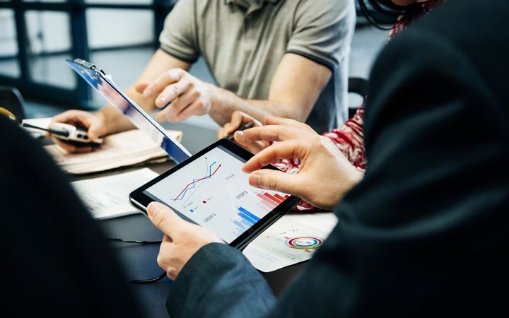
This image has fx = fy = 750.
| the tablet located at 217,194 depth value | 106 centimeters |
| depth of the white paper document located at 112,153 | 140 centimeters |
